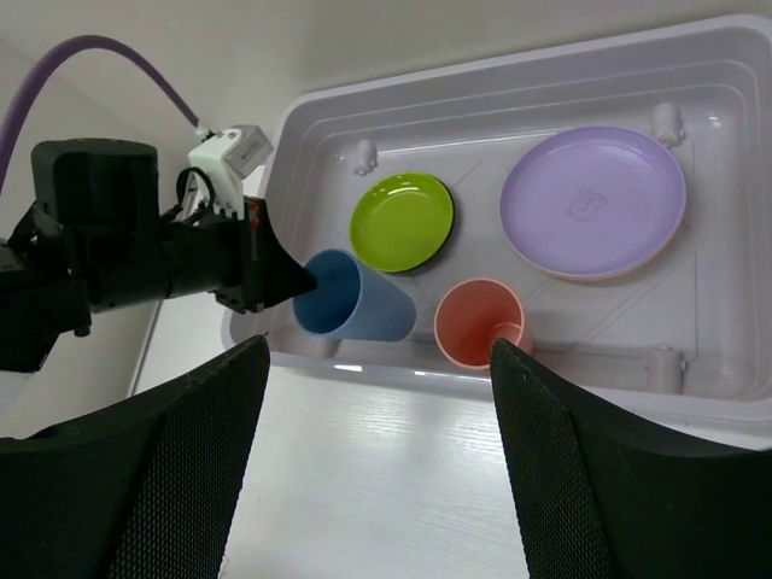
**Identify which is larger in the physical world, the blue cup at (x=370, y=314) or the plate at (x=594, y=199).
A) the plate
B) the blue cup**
A

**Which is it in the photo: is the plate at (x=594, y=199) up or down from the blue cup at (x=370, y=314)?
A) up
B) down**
A

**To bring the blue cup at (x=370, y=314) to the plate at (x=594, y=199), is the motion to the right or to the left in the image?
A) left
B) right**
B

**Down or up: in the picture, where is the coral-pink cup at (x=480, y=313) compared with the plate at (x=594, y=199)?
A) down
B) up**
A

